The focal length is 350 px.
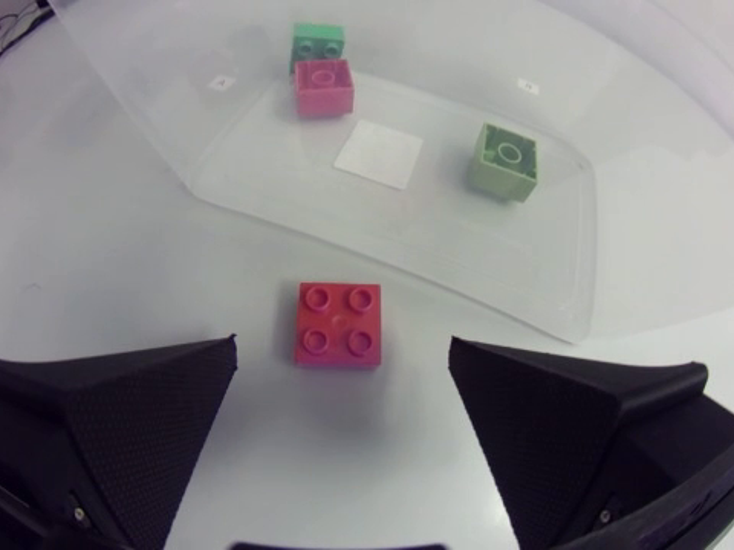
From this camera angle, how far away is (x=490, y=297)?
15.8 centimetres

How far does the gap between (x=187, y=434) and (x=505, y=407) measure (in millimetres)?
86

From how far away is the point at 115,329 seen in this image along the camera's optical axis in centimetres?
13.8

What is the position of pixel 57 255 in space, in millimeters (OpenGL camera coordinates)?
(-186, 9, -148)

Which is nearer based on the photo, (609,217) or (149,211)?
(149,211)

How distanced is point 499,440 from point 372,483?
2.59 inches

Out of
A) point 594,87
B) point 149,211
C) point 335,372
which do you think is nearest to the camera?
point 335,372

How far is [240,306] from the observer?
14.8 centimetres

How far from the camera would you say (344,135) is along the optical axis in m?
0.189

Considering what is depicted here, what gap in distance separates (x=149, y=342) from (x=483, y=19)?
393 mm

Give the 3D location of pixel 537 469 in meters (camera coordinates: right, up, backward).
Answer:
(0.041, -0.046, -0.066)

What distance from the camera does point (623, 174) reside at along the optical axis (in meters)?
0.202

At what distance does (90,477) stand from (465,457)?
0.135 metres

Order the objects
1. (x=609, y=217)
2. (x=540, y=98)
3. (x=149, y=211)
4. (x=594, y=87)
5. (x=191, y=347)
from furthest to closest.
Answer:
(x=594, y=87), (x=540, y=98), (x=609, y=217), (x=149, y=211), (x=191, y=347)

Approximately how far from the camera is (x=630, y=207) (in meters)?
0.190

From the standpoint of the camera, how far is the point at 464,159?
189 millimetres

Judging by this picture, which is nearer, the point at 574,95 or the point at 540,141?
the point at 540,141

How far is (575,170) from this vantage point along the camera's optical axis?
0.643ft

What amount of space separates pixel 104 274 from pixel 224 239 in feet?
0.240

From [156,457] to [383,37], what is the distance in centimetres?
30.1

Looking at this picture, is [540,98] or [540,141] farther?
[540,98]

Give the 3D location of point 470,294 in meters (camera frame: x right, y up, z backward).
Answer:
(0.048, -0.009, -0.158)

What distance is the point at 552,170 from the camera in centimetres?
19.3
